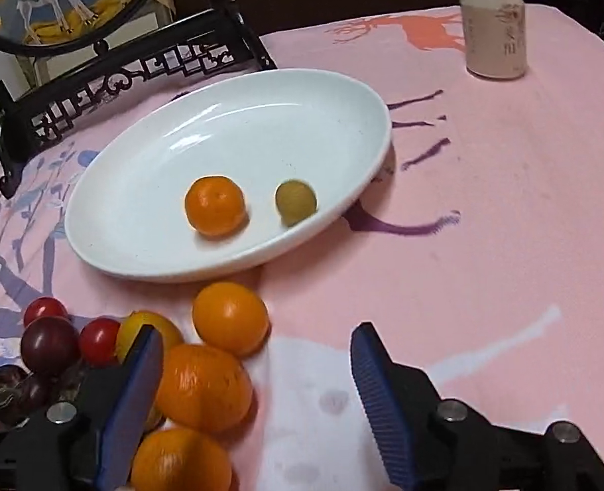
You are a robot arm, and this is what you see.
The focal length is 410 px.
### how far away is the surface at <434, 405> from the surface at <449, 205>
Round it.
18 cm

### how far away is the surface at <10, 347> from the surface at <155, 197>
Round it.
17 cm

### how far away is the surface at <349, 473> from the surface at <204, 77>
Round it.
50 cm

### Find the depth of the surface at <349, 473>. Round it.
15 cm

